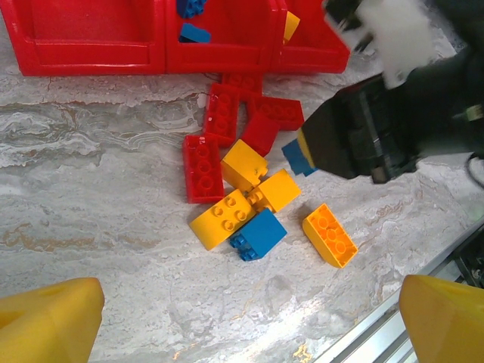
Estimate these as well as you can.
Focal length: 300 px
**Question:** Is it false that the yellow lego @ [325, 232] sits right of the photo's centre?
**Answer:** No.

**Question:** Suppose the yellow lego @ [325, 232] were carried across to the other side of the gripper. Would the gripper then be to the right of it, as the camera sees it?
**Answer:** Yes.

